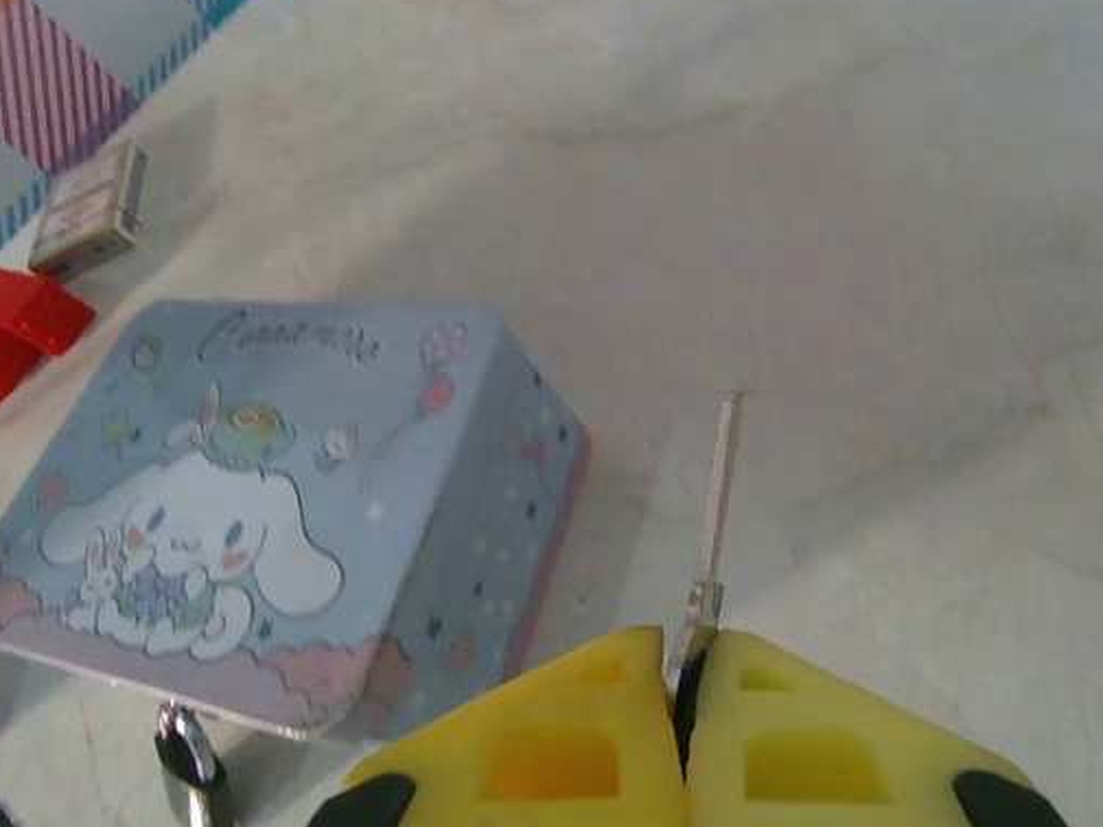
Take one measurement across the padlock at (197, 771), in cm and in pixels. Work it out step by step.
True span ≈ 1.9 cm
Edges: (165, 779), (222, 766)
Apparent span = sqrt((222 - 165)^2 + (779 - 766)^2) = 58 px
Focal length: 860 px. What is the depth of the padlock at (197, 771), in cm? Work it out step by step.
Depth = focal length * true span / apparent span = 860 * 1.9 / 58 = 28.2 cm
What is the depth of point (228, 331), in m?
0.304
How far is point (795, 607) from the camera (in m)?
0.262
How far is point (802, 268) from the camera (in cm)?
33.2
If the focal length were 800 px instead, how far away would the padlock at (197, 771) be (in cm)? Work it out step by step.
Depth = focal length * true span / apparent span = 800 * 1.9 / 58 = 26.2 cm
